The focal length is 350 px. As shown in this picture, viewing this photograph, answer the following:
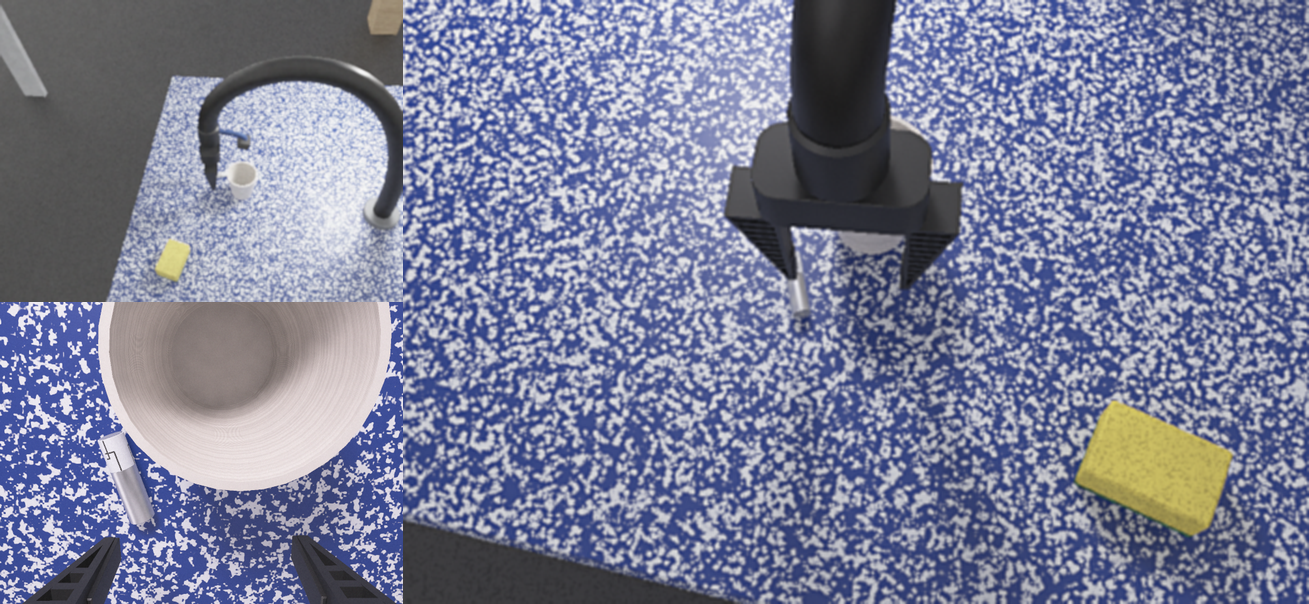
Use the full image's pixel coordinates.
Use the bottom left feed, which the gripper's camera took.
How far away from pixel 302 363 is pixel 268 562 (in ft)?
0.413

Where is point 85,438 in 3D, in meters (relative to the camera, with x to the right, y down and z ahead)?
(-0.064, -0.008, 0.193)

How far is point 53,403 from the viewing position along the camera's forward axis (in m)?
0.188

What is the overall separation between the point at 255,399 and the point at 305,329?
0.045 metres

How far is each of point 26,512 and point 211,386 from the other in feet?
0.422

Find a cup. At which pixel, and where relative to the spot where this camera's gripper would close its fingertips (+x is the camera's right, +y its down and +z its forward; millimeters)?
(243,384), offset (20, -76, 35)

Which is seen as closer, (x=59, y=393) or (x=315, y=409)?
(x=315, y=409)

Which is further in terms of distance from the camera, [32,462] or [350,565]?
[350,565]

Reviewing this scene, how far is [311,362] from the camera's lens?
0.139 m

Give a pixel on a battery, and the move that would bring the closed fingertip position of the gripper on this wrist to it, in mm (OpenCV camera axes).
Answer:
(126, 477), offset (-41, -27, 36)

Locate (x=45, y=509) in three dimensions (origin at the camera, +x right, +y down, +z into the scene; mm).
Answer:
(-90, 33, 203)

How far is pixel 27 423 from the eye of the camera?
190 millimetres

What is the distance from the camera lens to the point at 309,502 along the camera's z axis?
8.14 inches

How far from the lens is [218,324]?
17.6 centimetres

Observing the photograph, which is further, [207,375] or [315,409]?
[207,375]

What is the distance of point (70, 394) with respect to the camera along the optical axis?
0.613ft

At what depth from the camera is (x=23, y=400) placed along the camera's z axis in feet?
0.614

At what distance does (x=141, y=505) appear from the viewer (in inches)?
7.49
